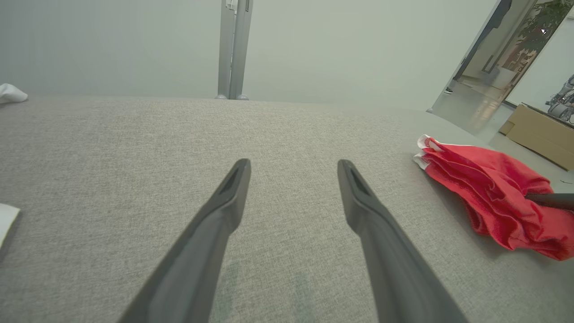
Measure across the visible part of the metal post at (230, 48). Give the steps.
True size ≈ 7.3 cm
Opposite edges: (219, 48), (246, 50)
Size in pixels = √((246 − 219)² + (50 − 48)²) = 27 px
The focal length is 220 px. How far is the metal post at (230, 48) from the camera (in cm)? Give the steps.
Depth = focal length × true size ÷ size in pixels = 220 × 7.3 ÷ 27 = 59.5 cm
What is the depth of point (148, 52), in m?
0.52
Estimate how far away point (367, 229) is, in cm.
7.5
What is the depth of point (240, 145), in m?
0.25
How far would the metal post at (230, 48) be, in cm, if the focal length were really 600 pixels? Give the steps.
Depth = focal length × true size ÷ size in pixels = 600 × 7.3 ÷ 27 = 162.2 cm
